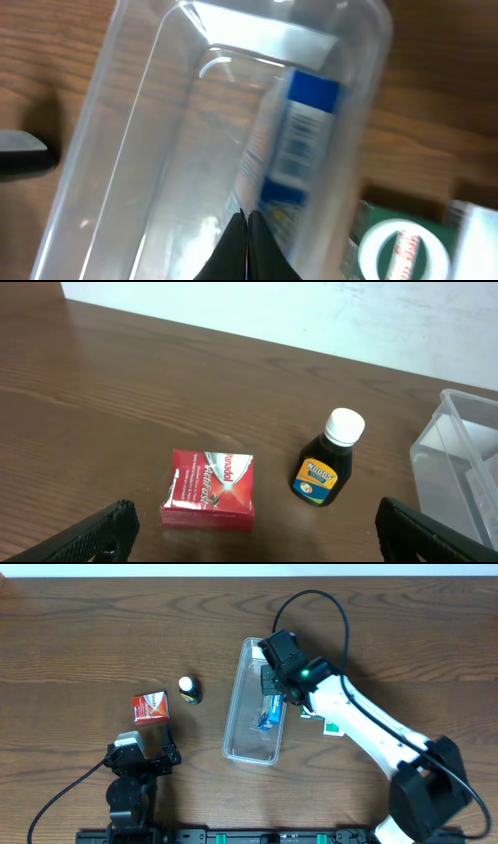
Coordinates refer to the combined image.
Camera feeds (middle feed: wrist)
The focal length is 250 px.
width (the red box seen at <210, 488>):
7.7 centimetres
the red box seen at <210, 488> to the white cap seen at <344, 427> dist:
13.4 centimetres
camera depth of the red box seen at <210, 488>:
23.8 centimetres
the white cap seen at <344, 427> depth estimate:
21.4 centimetres
